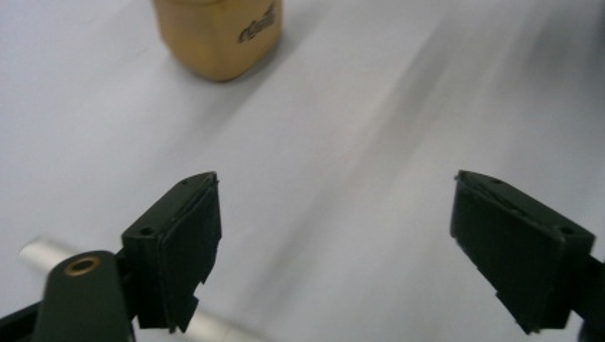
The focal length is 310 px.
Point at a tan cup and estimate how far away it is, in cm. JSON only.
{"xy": [219, 32], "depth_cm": 17.5}
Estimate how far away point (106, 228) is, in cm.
17.5
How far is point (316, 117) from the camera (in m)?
0.204
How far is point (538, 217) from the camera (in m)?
0.068
